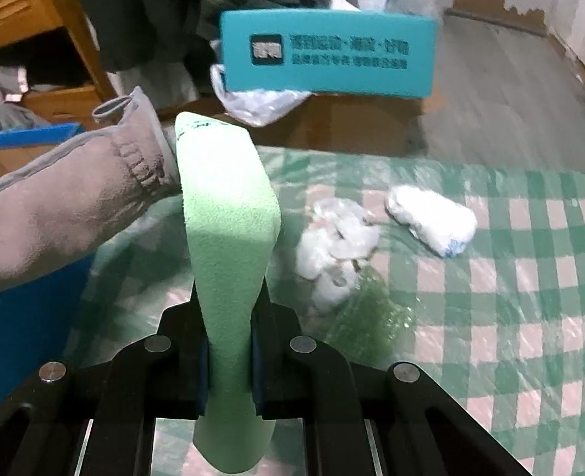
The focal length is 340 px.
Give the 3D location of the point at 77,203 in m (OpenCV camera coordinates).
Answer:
(-0.107, -0.015, 0.145)

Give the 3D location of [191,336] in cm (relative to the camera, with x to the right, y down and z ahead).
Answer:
(-2.6, 2.7, 8.5)

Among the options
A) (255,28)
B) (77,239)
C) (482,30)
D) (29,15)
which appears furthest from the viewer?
(482,30)

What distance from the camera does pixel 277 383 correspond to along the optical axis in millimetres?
76

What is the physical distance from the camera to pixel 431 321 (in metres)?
0.299

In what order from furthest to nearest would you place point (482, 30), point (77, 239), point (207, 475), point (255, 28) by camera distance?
point (482, 30) > point (255, 28) > point (207, 475) > point (77, 239)

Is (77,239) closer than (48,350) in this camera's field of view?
Yes

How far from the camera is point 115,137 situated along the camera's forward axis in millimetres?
157

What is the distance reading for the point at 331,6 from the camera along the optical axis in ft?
1.409

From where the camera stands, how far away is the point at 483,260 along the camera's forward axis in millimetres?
317

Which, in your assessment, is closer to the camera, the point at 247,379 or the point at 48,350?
the point at 247,379

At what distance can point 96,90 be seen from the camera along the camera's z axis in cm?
72.9

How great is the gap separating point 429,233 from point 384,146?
0.392 metres

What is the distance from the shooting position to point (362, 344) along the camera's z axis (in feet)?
0.879

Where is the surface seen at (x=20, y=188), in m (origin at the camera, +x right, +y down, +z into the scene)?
(-0.135, -0.021, 0.129)

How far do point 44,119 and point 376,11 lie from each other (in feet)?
3.337

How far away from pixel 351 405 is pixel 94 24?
2.328 ft

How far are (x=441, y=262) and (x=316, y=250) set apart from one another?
0.434 ft

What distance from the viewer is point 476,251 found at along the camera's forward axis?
0.321m

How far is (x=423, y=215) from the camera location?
30.5cm

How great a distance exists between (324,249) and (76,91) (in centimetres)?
86.1

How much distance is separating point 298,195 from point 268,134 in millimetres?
318

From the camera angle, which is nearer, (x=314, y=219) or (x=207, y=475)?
(x=207, y=475)
